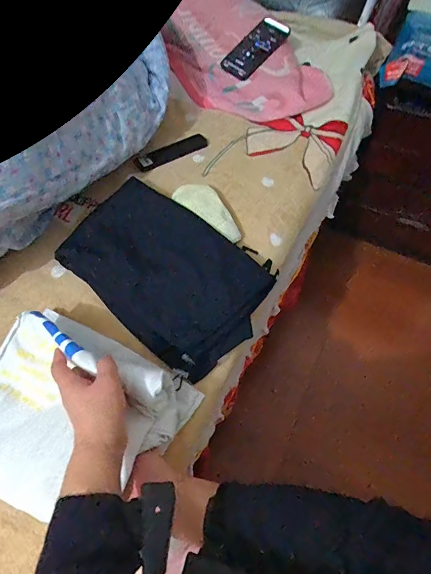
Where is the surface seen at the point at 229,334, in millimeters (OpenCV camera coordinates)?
(21, 70, 550)

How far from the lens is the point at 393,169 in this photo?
1.027 meters

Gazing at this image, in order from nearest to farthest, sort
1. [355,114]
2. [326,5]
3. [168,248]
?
[168,248]
[355,114]
[326,5]

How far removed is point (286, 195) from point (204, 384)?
0.378 m

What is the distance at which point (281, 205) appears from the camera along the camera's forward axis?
0.682 meters

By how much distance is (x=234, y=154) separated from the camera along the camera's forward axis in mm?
720

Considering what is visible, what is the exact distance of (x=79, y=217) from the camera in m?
0.672

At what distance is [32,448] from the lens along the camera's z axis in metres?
0.443

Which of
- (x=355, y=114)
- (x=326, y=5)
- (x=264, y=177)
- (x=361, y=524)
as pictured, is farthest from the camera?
(x=326, y=5)

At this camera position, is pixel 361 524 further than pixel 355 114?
No

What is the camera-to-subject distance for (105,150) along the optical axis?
61.6 cm

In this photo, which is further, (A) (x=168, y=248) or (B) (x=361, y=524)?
(A) (x=168, y=248)

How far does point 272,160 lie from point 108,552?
667 millimetres

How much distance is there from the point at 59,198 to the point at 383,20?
0.878 m

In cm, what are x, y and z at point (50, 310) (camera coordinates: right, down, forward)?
(-24.5, 3.5, 55.4)

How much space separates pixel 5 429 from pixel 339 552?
38.8 centimetres

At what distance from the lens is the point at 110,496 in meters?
0.325

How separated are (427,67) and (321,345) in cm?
71.6

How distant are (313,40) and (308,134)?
33.8 centimetres

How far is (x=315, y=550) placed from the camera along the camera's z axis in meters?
0.364

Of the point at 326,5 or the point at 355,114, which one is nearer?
the point at 355,114

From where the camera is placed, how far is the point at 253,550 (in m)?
0.375

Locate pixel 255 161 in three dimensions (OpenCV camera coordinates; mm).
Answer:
(77, -242, 720)
